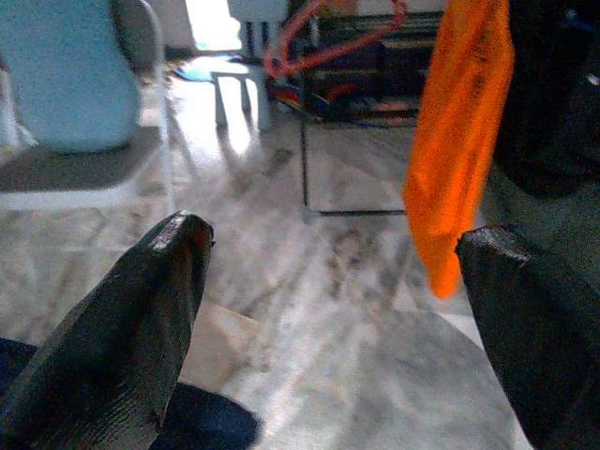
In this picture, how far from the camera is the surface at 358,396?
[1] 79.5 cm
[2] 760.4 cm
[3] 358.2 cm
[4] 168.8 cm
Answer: [1] 79.5 cm
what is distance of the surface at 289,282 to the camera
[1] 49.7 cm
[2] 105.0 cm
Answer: [2] 105.0 cm
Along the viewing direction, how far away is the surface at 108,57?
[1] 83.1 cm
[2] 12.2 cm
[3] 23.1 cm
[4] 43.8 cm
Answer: [1] 83.1 cm
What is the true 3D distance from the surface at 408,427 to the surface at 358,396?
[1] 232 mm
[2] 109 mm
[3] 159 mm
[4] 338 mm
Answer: [2] 109 mm
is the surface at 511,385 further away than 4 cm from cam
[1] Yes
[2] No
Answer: [1] Yes
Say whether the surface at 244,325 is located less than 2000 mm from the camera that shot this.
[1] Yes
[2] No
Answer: [1] Yes
